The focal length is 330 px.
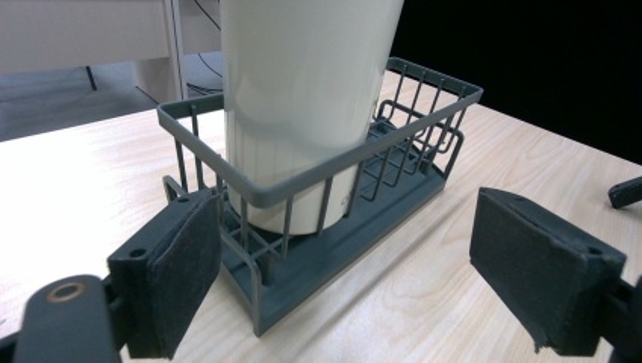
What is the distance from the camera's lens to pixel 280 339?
18.6cm

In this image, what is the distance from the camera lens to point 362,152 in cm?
16.6

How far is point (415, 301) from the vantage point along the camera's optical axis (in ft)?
0.714

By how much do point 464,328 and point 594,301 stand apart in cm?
16.7

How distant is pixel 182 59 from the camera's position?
5.009 ft

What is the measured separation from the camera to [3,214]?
0.234 metres

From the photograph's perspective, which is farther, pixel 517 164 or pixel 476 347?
pixel 517 164

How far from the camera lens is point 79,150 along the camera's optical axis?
30.7cm

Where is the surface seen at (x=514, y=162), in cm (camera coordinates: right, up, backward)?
(23.3, 2.3, -39.5)

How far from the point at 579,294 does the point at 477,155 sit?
1.219 ft

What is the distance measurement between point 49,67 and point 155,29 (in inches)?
16.69

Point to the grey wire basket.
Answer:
(423, 142)

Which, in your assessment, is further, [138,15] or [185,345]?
[138,15]

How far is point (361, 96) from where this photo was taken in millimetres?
147

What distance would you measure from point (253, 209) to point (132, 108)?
1.865 metres

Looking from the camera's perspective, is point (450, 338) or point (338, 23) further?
point (450, 338)

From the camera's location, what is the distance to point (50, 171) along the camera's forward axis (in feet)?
0.908

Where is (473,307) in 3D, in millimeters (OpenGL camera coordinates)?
(102, -85, -219)
